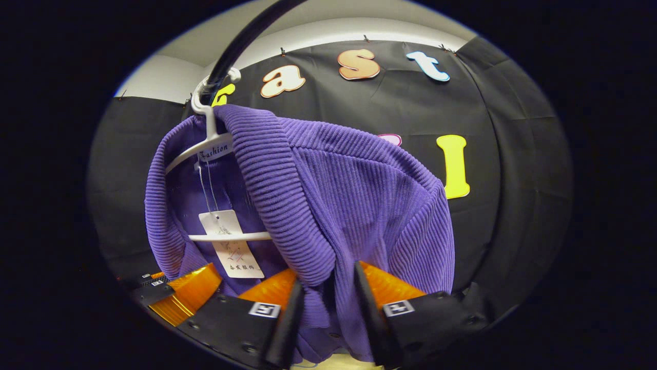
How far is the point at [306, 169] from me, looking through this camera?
Depth: 4.1 inches.

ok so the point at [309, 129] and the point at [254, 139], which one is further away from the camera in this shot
the point at [309, 129]

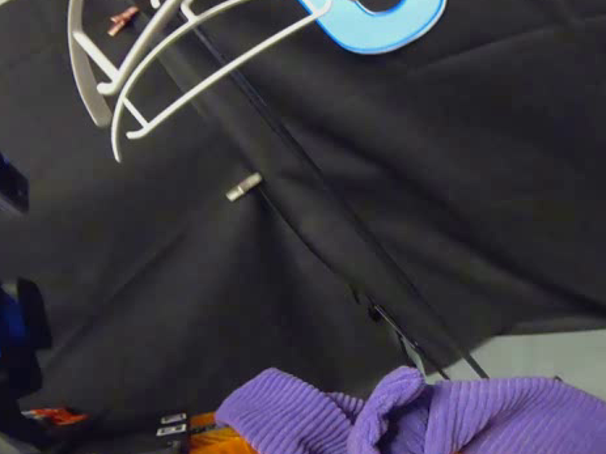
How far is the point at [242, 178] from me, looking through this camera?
Depth: 44.9 inches.

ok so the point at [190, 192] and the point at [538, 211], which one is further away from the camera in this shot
the point at [190, 192]

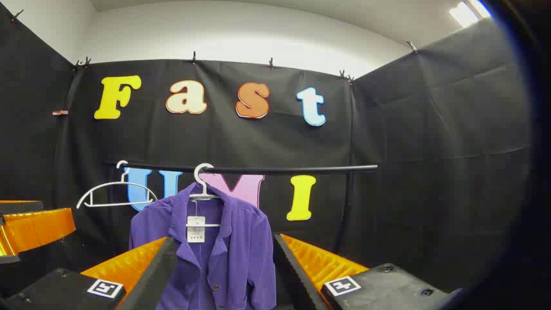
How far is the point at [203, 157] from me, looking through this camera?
Depth: 39.6 inches.

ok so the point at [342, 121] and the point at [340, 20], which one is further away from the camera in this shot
the point at [340, 20]

